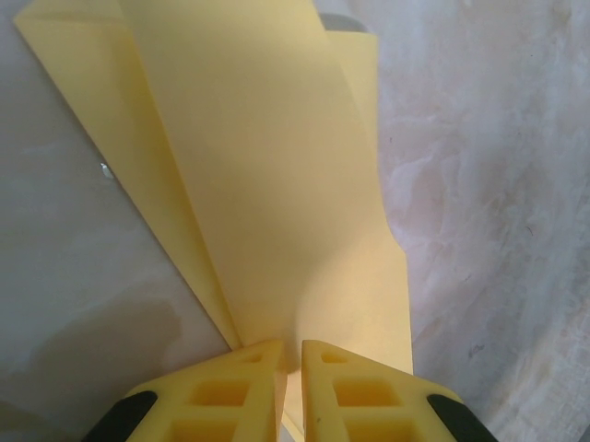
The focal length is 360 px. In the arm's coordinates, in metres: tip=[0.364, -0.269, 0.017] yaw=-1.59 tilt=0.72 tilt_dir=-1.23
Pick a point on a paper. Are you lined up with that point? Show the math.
Paper: pixel (265, 106)
Spot straight below the gripper: (288, 354)
Offset right in the image ≈ -0.006 m
Offset up in the image ≈ 0.062 m
Image right, in the arm's axes = (cos(yaw), sin(yaw)) = (cos(-1.59), sin(-1.59)) = (-0.019, -1.000)
Image up, in the arm's axes = (-sin(yaw), cos(yaw)) = (1.000, -0.019)
Move = offset right × image right + offset up × image up = -0.006 × (-0.019, -1.000) + 0.062 × (1.000, -0.019) = (0.062, 0.005) m
Target = tip + move = (0.364, -0.269) + (0.062, 0.005) = (0.426, -0.264) m
Length of the move = √(0.062² + 0.005²) = 0.062 m
Lined up (within 0.02 m)? 0.062 ≥ 0.02, so no
